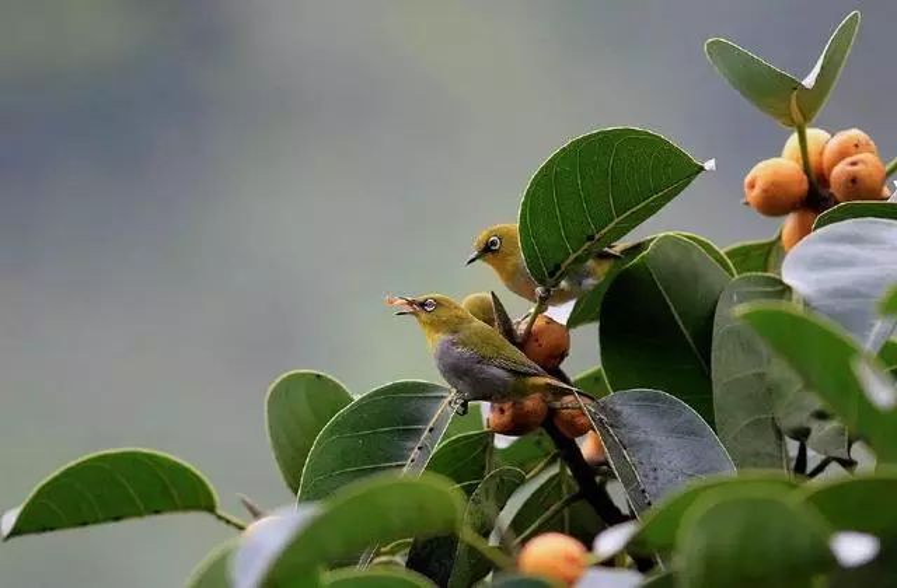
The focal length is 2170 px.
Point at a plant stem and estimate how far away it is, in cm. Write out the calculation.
Location: (585, 476)
Edges: (545, 419), (617, 524)
Apparent span = √((617 − 545)² + (524 − 419)²) = 127 px
Real span ≈ 5.5 cm
Distance = focal length × real span ÷ apparent span = 2170 × 5.5 ÷ 127 = 94.0 cm
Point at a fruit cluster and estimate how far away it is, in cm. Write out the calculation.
Location: (548, 360)
Edges: (487, 293), (593, 464)
Apparent span = √((593 − 487)² + (464 − 293)²) = 201 px
Real span ≈ 9.1 cm
Distance = focal length × real span ÷ apparent span = 2170 × 9.1 ÷ 201 = 98.2 cm
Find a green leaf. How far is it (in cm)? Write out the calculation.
Location: (747, 378)
Edges: (743, 275), (753, 466)
Apparent span = √((753 − 743)² + (466 − 275)²) = 191 px
Real span ≈ 8.4 cm
Distance = focal length × real span ÷ apparent span = 2170 × 8.4 ÷ 191 = 95.4 cm
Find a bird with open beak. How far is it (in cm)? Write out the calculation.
Location: (477, 353)
Edges: (387, 297), (586, 395)
Apparent span = √((586 − 387)² + (395 − 297)²) = 222 px
Real span ≈ 10.2 cm
Distance = focal length × real span ÷ apparent span = 2170 × 10.2 ÷ 222 = 99.7 cm
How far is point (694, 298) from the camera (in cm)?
99.7
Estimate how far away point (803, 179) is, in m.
1.04
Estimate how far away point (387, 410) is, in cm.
94.5
